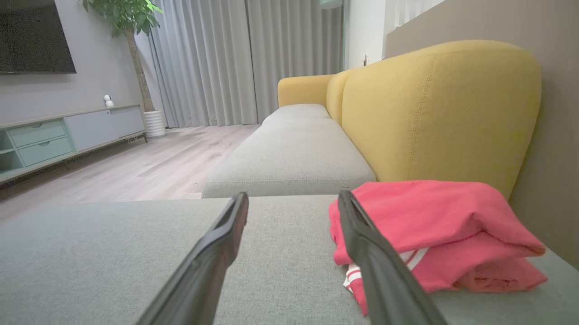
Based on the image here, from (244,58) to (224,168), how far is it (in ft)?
11.07

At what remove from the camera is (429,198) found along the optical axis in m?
0.27

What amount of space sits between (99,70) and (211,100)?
1.52 metres

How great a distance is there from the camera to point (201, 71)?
11.838 ft

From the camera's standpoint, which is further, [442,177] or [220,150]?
[220,150]

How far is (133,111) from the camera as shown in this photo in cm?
274.9

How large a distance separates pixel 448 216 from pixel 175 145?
9.815ft

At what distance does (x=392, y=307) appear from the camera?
6.0 centimetres

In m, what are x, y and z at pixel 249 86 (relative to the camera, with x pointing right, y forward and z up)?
(-0.659, 3.676, 1.558)

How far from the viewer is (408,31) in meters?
1.23

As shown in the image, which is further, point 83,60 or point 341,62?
point 341,62

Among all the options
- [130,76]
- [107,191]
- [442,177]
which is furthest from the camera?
[130,76]

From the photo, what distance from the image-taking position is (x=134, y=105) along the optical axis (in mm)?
2745

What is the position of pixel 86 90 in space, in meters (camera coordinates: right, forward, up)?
(-2.316, 2.447, 1.033)

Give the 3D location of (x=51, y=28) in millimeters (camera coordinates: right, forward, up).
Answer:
(-2286, 1973, 1460)

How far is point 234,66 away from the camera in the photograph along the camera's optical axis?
356.8 cm

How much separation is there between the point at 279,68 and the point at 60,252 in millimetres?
3741

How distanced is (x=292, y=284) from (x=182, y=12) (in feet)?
14.21

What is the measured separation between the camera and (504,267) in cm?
23.2

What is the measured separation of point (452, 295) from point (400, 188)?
144mm

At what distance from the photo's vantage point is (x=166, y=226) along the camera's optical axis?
1.269 feet

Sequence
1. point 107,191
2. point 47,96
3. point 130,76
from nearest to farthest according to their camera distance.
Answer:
1. point 107,191
2. point 47,96
3. point 130,76

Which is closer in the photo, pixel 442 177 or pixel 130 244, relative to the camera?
pixel 130 244
